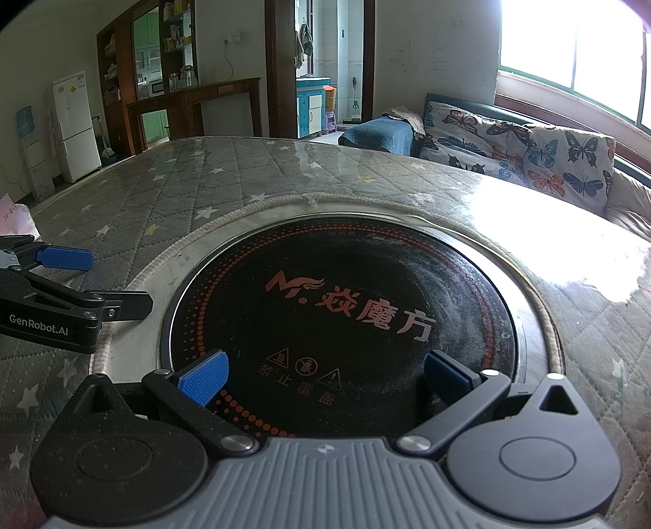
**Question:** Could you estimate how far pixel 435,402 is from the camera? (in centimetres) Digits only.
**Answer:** 13.5

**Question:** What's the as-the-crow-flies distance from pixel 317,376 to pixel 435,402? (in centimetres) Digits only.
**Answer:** 6.2

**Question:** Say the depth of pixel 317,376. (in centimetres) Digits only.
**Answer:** 15.0

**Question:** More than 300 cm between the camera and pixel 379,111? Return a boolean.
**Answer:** false

